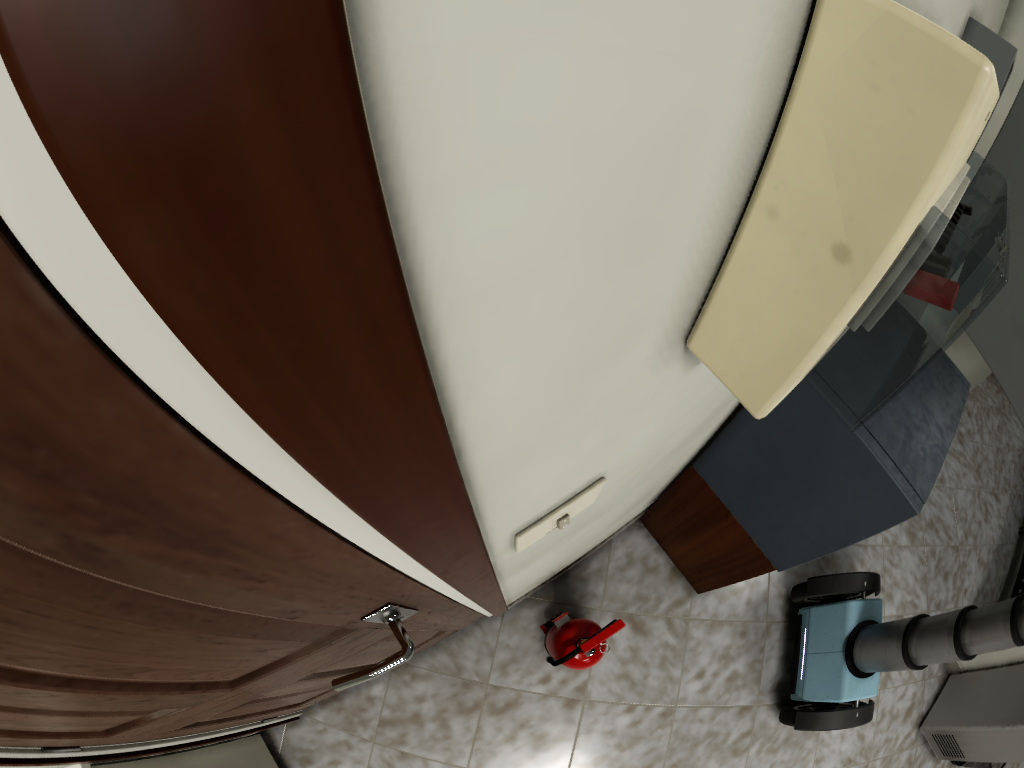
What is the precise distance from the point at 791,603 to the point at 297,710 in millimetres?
1853

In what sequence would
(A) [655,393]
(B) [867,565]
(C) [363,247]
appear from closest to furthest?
(C) [363,247] < (A) [655,393] < (B) [867,565]

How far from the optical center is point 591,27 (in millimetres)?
76

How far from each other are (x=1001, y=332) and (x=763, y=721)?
1543mm

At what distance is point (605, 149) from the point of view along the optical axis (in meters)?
0.111

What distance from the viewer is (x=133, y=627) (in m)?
0.176

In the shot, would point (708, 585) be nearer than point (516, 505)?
No

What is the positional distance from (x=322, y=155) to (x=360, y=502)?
0.426 ft

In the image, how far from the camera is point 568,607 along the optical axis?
1375mm

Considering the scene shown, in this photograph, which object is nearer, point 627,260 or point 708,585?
point 627,260

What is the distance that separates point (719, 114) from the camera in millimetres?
123

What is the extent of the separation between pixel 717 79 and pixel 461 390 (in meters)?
0.145

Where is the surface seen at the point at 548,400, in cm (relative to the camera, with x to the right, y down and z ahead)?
(1.8, 0.8, 21.9)

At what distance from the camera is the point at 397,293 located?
0.308 feet

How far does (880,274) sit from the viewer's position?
0.449 feet

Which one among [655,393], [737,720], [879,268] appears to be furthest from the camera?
[737,720]

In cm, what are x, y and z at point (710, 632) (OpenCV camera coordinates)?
(71.4, 89.4, 129.4)

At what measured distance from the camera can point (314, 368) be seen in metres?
0.095

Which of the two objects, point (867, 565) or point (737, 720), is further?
point (867, 565)

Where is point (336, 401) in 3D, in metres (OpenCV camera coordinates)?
(-0.045, 0.005, 0.108)

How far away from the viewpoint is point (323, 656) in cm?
50.6

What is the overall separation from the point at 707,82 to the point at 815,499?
87.1 centimetres
